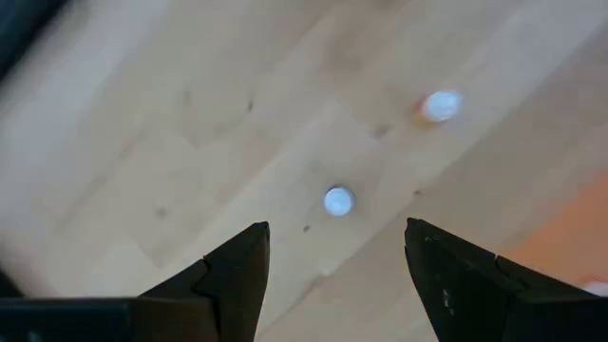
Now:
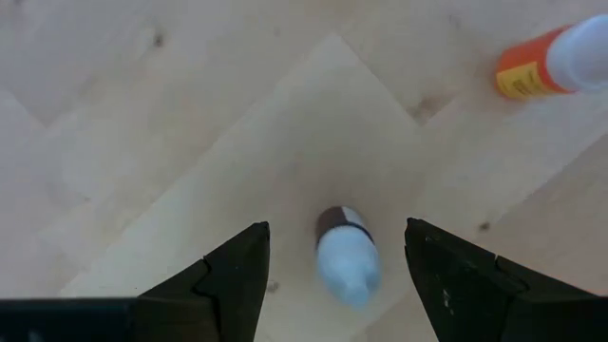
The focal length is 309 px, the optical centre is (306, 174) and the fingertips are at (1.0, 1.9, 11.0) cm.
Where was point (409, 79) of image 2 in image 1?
[371, 118]
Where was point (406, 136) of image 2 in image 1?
[370, 146]
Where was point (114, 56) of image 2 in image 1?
[229, 117]
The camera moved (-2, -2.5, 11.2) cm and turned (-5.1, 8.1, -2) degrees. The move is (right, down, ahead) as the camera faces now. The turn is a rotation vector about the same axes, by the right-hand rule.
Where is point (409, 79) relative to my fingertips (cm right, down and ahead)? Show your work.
Match in image 1: (371, 118)
Lens distortion: small
With the camera's turn undone = (371, 118) rotated by (5.1, -8.1, 2) degrees = (330, 92)
Parallax in x = 330 - 409 = -79 px
Pixels from centre = 330 - 306 = 24 px
Depth = (focal length * move right - pixels from centre * move ahead) / parallax = (309 * (-2) - 24 * 11.2) / (-79) = (-618 - 268.8) / (-79) = -886.8 / (-79) = 11.2 cm
Right of the camera = (x - centre x) * depth / focal length = (409 - 306) * 11.2 / 309 = 3.7 cm
Down from the camera = (y - centre y) * depth / focal length = (79 - 174) * 11.2 / 309 = -3.4 cm
Offset = (right, down, depth) - fingertips = (3.7, -3.4, 11.2) - (1.0, 1.9, 11.0) = (2.7, -5.3, 0.2) cm
Between the fingers? no
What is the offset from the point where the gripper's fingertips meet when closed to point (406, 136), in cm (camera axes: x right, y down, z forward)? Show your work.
Match in image 1: (370, 146)
Lens distortion: small
With the camera's turn undone = (370, 146) rotated by (5.1, -8.1, 2) degrees = (327, 120)
Parallax in x = 327 - 406 = -79 px
Pixels from centre = 327 - 306 = 21 px
Depth = (focal length * move right - pixels from centre * move ahead) / parallax = (309 * (-2) - 21 * 11.2) / (-79) = (-618 - 235.2) / (-79) = -853.2 / (-79) = 10.8 cm
Right of the camera = (x - centre x) * depth / focal length = (406 - 306) * 10.8 / 309 = 3.5 cm
Down from the camera = (y - centre y) * depth / focal length = (136 - 174) * 10.8 / 309 = -1.3 cm
Offset = (right, down, depth) - fingertips = (3.5, -1.3, 10.8) - (1.0, 1.9, 11.0) = (2.5, -3.2, -0.2) cm
Between the fingers? no
